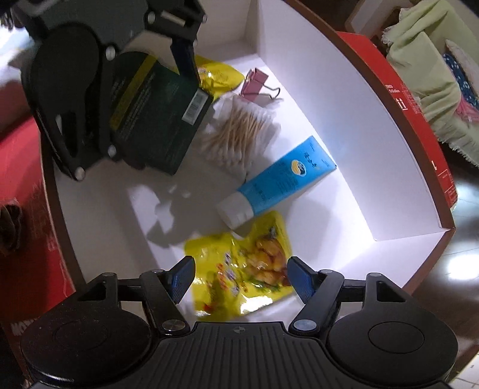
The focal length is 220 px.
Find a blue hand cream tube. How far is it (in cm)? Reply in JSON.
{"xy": [307, 162], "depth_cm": 21.7}
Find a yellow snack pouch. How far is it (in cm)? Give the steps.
Location: (240, 276)
Endpoints: (227, 232), (254, 310)
Size in the image = √((254 − 227)² + (310 − 232)²) = 83 px
True size ≈ 7.1 cm
Depth = focal length × true size / size in the image = 220 × 7.1 / 83 = 18.8 cm
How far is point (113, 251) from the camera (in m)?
0.180
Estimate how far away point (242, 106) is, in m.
0.209
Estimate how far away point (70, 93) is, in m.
0.076
